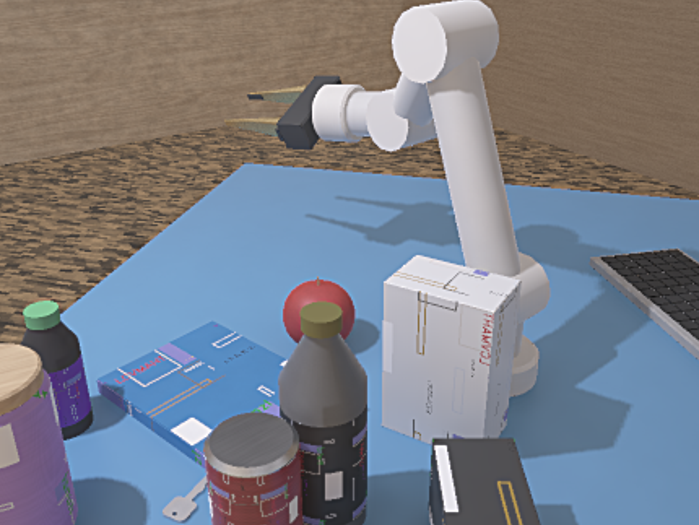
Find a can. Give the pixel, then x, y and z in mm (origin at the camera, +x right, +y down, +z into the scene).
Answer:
(256, 504), at (-62, 161, 494)

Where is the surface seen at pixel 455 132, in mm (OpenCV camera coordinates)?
(99, -121, 691)

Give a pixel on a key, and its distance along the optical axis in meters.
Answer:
(184, 504), 0.617 meters

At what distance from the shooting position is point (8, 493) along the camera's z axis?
52.9cm

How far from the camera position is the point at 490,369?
24.54 inches

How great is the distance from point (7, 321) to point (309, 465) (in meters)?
1.97

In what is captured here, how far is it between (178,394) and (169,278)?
0.942 ft

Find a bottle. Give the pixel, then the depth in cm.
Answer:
(60, 366), 66.2 cm

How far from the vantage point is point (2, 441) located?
20.11 inches

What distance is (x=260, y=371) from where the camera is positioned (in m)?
0.77

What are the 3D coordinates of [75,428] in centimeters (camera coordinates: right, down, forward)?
(-25.9, 15.7, 69.4)

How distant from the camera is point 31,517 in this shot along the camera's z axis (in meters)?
0.55

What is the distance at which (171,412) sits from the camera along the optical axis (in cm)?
70.5

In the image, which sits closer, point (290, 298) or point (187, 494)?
point (187, 494)

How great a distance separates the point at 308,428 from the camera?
53.8 centimetres

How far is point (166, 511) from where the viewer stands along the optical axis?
0.61m

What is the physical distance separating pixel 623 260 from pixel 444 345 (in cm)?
45.9

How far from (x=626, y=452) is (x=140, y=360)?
488 mm
